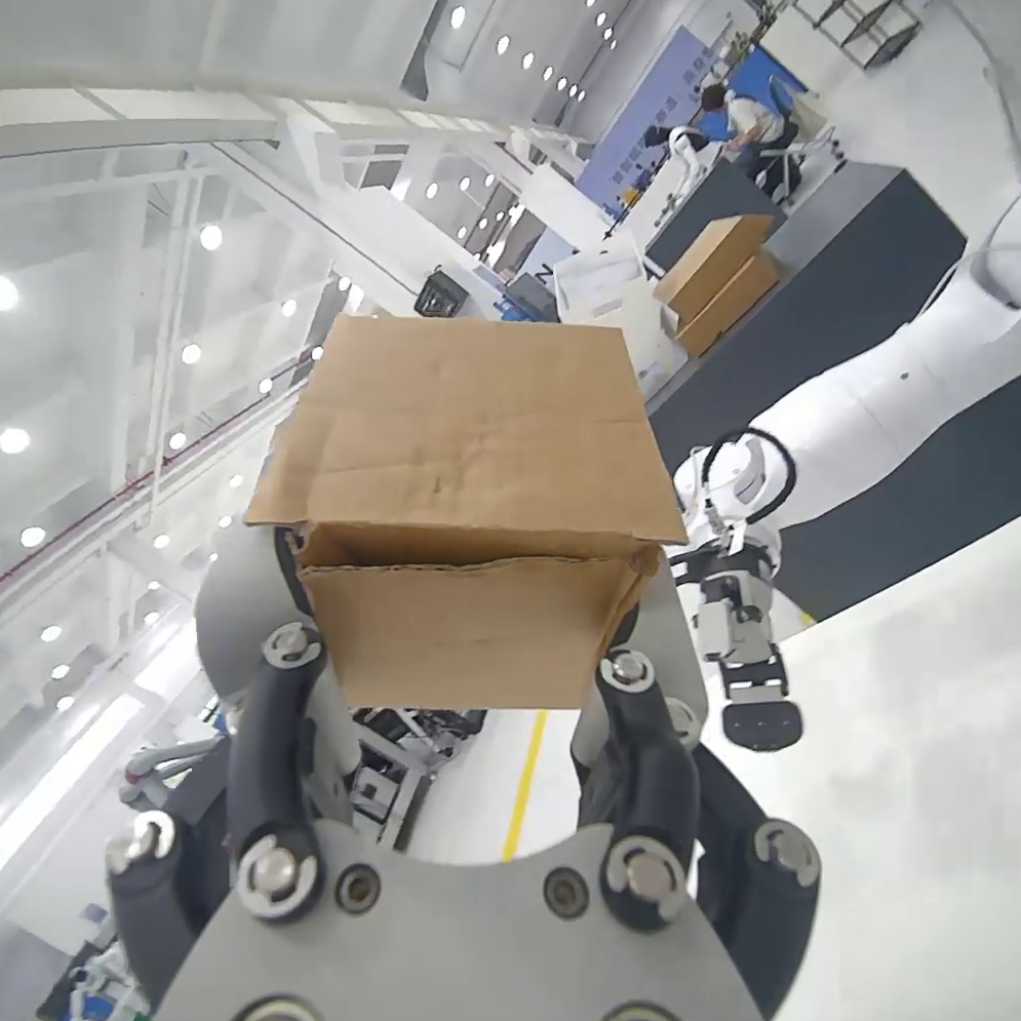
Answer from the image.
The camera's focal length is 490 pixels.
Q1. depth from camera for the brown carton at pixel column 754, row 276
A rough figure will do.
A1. Roughly 0.95 m

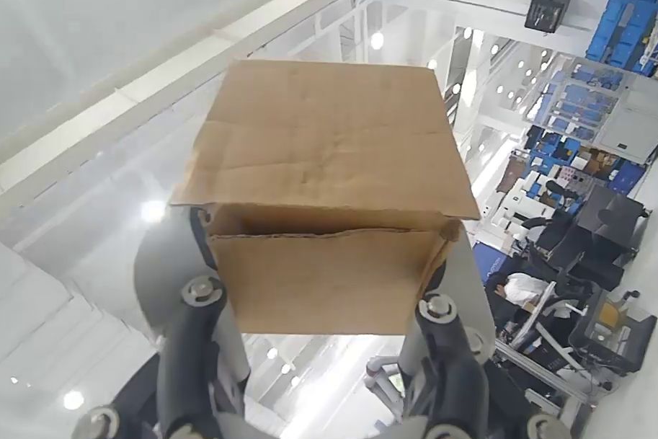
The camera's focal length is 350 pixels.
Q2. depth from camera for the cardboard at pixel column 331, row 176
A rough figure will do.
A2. Roughly 0.10 m

